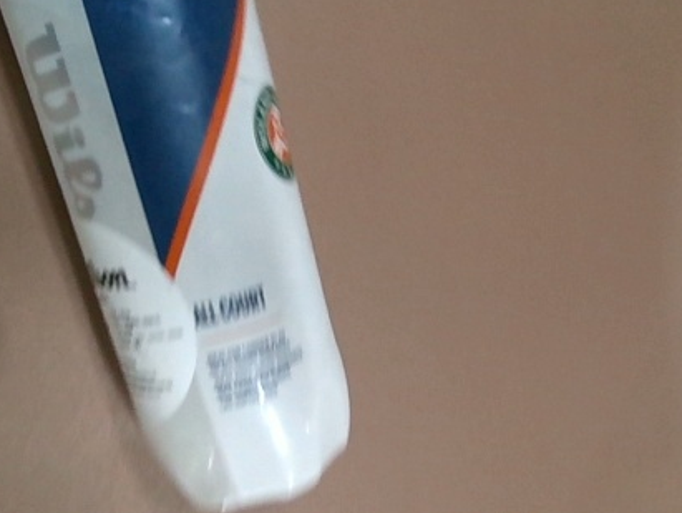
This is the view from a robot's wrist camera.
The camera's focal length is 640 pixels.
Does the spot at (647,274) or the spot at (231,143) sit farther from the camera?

the spot at (647,274)

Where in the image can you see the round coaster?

not found

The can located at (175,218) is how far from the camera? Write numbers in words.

twenty centimetres

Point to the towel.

not found

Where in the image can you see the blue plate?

blue plate not found

